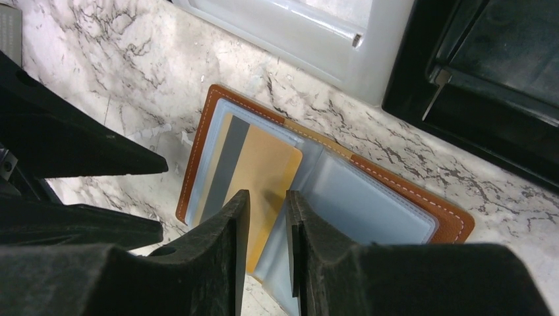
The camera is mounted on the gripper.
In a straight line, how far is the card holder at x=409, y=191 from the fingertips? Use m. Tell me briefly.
0.068 m, roughly.
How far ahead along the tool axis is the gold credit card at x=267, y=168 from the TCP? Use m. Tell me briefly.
It's 0.018 m.
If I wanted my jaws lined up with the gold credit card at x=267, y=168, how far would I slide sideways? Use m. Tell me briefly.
Roughly 0.001 m to the left for the gold credit card at x=267, y=168.
